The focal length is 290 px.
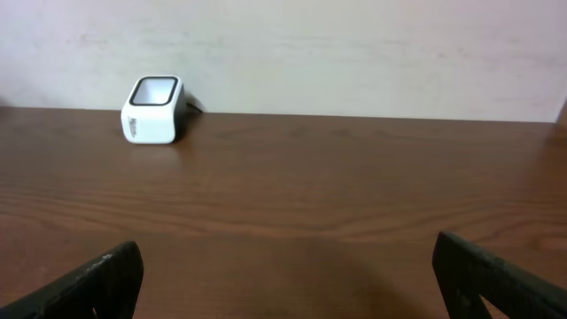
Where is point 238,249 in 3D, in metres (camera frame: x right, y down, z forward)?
(-0.045, 0.096, 0.304)

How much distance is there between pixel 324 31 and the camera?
523 millimetres

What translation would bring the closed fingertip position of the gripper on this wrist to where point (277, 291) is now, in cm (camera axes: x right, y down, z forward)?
(-0.3, 8.7, 16.8)

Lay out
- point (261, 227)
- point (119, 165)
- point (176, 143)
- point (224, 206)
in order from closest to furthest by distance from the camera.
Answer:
point (261, 227) < point (224, 206) < point (119, 165) < point (176, 143)

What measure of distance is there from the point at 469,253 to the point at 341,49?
51.7 centimetres

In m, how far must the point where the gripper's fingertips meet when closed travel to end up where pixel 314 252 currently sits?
0.22

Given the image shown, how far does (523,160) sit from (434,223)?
256 millimetres

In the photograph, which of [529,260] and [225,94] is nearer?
[529,260]

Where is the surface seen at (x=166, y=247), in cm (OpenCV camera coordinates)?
(-12.1, 9.5, 30.4)

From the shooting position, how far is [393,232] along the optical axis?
1.067 feet

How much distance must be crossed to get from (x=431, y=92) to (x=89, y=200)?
0.62 metres

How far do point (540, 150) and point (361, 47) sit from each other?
35.8 cm

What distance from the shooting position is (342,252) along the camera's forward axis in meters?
0.30

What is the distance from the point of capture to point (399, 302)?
254 millimetres

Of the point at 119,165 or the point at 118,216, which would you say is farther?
the point at 119,165

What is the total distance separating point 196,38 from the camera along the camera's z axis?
539 mm

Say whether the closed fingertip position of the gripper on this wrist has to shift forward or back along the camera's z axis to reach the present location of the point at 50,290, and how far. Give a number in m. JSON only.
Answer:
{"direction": "back", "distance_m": 0.031}

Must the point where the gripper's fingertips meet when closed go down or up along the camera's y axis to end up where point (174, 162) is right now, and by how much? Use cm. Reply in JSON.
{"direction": "up", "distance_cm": 2.8}

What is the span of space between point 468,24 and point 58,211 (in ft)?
2.29

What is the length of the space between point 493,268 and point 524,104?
686 mm

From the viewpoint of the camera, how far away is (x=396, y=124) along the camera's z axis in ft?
1.88

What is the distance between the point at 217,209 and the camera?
1.170ft

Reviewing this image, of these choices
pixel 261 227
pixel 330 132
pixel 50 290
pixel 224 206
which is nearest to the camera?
pixel 50 290

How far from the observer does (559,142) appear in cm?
51.9

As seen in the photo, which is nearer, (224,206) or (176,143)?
(224,206)

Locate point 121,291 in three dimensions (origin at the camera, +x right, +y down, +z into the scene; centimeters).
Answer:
(-4.7, 3.9, 8.4)

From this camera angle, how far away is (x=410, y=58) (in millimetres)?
540
